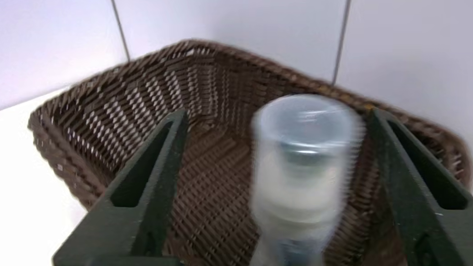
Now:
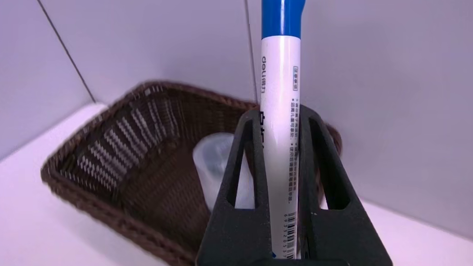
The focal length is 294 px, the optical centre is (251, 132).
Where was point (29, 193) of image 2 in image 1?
[28, 146]
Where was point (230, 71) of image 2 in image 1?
[305, 33]
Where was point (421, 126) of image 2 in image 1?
out of view
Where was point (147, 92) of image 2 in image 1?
[189, 53]
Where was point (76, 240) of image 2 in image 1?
[60, 215]
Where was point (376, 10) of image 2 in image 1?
out of view
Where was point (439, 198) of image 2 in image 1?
out of view
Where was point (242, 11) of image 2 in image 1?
out of view
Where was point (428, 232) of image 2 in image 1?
out of view
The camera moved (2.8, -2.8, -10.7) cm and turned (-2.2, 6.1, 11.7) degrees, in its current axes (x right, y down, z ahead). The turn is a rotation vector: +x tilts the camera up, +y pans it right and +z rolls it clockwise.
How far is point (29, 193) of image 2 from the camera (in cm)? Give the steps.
Same point in image 1: (28, 146)
Lens distortion: small
Without the rotation = (28, 146) rotated by (2.2, -6.1, -11.7) degrees = (-17, 188)
Disparity in x = -17 - 29 = -46 px
Pixels from centre = -17 - 251 = -268 px
Depth = (focal length * move right - pixels from centre * move ahead) / disparity = (294 * 2.8 - (-268) * (-10.7)) / (-46) = (823.2 - 2867.6) / (-46) = -2044.4 / (-46) = 44.4 cm
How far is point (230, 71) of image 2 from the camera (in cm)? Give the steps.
Same point in image 1: (305, 33)
Lens distortion: small
Without the rotation = (305, 33) rotated by (2.2, -6.1, -11.7) degrees = (252, 16)
Disparity in y = 16 - 71 = -55 px
Pixels from centre = 16 - 132 = -116 px
Depth = (focal length * move down - pixels from centre * move ahead) / disparity = (294 * (-2.8) - (-116) * (-10.7)) / (-55) = (-823.2 - 1241.2) / (-55) = -2064.4 / (-55) = 37.5 cm
